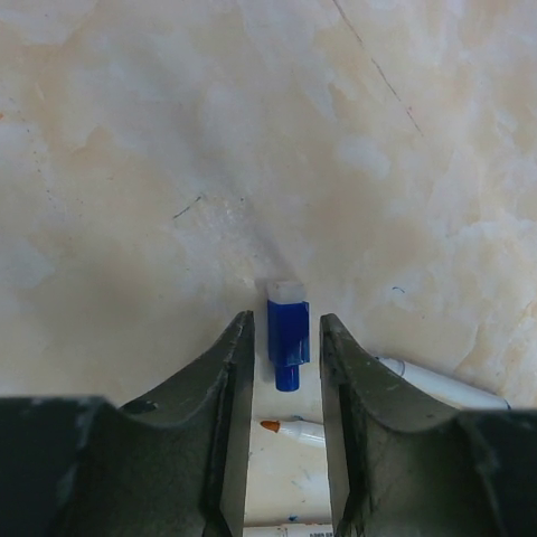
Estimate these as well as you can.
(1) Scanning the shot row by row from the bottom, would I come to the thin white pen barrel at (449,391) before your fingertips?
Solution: yes
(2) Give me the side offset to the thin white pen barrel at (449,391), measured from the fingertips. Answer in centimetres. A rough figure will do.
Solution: 7 right
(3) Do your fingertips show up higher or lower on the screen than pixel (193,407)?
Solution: higher
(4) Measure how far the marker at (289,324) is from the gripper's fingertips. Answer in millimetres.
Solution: 7
